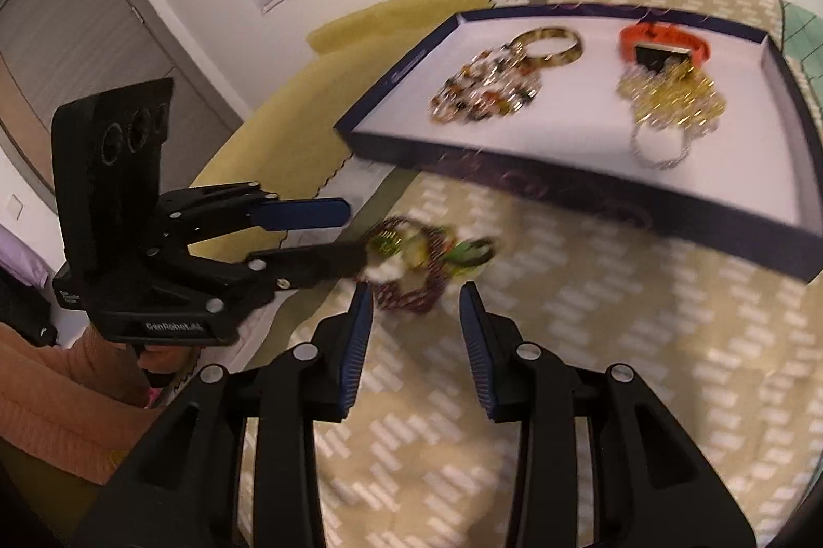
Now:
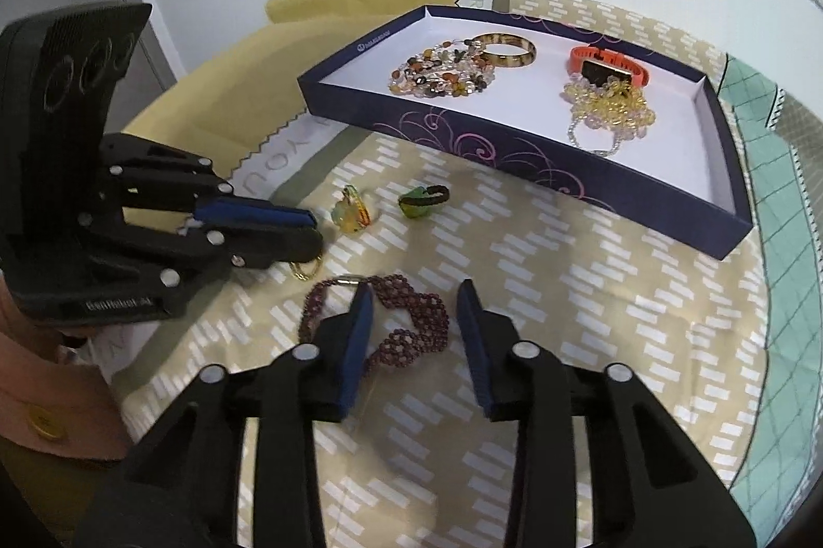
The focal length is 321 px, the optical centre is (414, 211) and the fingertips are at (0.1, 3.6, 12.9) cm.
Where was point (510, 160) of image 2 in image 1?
[562, 195]
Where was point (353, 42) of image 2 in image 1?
[386, 74]
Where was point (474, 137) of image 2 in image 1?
[518, 175]
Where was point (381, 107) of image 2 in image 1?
[418, 152]
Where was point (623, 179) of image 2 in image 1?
[687, 208]
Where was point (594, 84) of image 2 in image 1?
[652, 71]
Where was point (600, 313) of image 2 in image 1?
[663, 377]
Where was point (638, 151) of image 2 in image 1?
[711, 154]
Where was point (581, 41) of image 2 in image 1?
[629, 18]
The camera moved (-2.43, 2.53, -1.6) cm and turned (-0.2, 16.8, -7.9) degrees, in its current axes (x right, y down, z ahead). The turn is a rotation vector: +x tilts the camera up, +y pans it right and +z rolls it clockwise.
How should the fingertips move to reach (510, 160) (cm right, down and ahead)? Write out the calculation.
In image 1: (562, 195)
Lens distortion: too large to triangulate
Depth by eye ≈ 15.9 cm
Right of the camera ≈ 5.0 cm
Down from the camera ≈ -2.6 cm
From the fingertips = (right, down, depth) − fingertips = (5.0, -2.6, 15.9) − (0.1, 3.6, 12.9) = (4.9, -6.2, 3.0) cm
Between the fingers? no
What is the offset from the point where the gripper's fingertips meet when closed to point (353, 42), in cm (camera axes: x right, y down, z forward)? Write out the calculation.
In image 1: (386, 74)
Lens distortion: too large to triangulate
Depth by eye ≈ 24.2 cm
Right of the camera ≈ -5.1 cm
Down from the camera ≈ -14.3 cm
From the fingertips = (right, down, depth) − fingertips = (-5.1, -14.3, 24.2) − (0.1, 3.6, 12.9) = (-5.2, -17.9, 11.3) cm
Between the fingers? no
